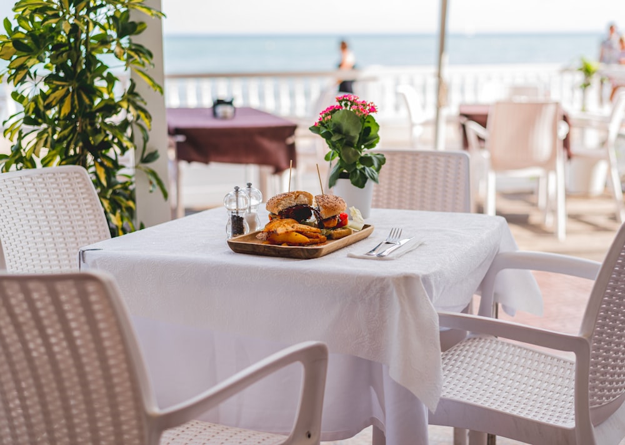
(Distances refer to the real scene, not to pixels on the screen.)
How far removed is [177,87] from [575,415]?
6.02 meters

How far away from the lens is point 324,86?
7.16 metres

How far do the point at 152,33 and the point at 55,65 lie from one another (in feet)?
1.35

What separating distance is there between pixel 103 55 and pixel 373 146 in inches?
61.4

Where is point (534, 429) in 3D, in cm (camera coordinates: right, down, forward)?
(44, 41, 144)

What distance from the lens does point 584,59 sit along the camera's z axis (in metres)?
5.57

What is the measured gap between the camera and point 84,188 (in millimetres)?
2041

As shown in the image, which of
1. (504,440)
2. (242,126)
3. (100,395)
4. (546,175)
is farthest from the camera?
(546,175)

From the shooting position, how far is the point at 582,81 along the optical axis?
6680 mm

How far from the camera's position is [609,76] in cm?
595

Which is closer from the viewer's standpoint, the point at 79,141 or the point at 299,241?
the point at 299,241

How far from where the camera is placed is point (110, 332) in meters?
1.01

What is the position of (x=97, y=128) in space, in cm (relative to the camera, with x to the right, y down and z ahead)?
(-79, -34, 265)

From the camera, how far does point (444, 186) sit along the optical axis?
8.11ft

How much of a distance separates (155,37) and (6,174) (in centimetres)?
112

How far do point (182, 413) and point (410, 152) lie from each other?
5.35ft

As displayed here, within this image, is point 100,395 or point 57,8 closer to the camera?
point 100,395

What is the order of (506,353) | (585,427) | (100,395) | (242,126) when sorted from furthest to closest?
(242,126) > (506,353) > (585,427) > (100,395)

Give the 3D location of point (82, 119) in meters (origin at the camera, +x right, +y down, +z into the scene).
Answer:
(-0.83, -0.37, 2.59)

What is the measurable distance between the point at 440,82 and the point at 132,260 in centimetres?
351

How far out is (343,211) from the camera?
177 cm

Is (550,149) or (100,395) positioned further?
(550,149)

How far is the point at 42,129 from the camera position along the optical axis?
2594 mm
